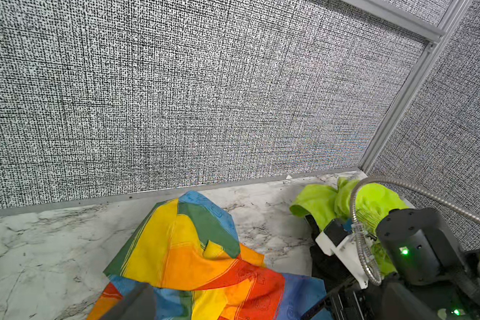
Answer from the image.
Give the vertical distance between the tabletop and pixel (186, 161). About 4.4 centimeters.
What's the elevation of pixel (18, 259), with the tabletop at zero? About 0.0 centimeters.
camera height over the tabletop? About 43.0 centimeters.
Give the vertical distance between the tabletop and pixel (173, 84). About 22.2 centimeters.
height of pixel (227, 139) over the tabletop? About 10.1 centimeters.
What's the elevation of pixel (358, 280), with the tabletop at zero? About 16.2 centimeters.
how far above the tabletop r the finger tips About 33.8 centimeters.
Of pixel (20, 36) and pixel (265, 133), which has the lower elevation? Pixel (265, 133).
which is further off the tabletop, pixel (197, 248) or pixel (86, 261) Pixel (197, 248).
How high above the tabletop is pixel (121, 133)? About 11.6 centimeters.
